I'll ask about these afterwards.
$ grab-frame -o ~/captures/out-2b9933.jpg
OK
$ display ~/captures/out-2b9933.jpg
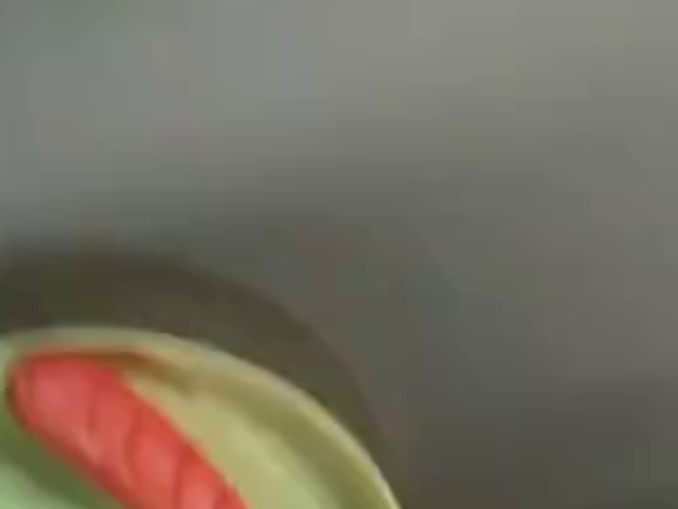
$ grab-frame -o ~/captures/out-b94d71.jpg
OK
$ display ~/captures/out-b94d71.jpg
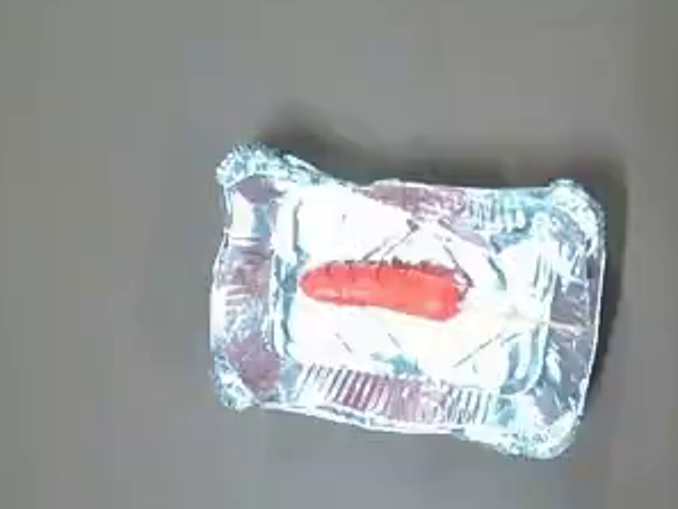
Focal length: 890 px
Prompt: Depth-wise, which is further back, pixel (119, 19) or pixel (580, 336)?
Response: pixel (119, 19)

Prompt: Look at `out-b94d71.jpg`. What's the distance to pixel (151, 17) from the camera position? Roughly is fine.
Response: 23 inches

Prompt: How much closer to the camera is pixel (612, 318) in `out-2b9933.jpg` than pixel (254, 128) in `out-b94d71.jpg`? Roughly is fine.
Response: 12 inches

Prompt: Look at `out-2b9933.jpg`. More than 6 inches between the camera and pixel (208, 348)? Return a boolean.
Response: true

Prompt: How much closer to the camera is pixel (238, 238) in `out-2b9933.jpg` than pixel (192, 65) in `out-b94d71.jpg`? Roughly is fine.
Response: 12 inches

